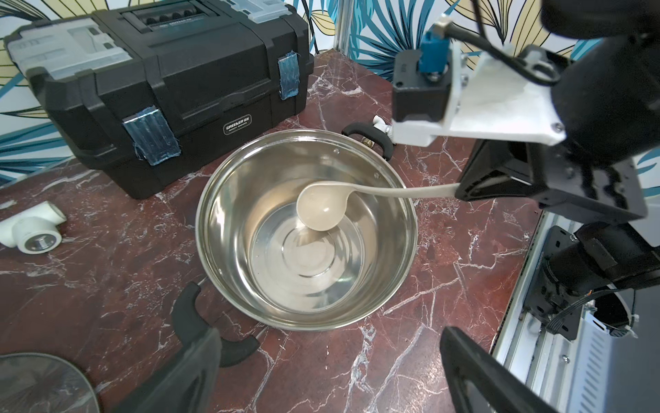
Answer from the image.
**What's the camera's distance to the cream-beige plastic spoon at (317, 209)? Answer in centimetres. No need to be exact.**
37 cm

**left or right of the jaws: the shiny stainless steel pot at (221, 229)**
left

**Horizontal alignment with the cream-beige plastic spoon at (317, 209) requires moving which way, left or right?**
left

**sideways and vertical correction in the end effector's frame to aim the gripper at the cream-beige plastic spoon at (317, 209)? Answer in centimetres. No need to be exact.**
2 cm left, 8 cm down

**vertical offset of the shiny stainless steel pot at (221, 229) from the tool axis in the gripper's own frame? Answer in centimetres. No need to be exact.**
7 cm down

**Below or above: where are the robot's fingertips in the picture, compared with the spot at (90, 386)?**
above

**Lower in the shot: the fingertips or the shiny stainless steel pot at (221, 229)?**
the fingertips

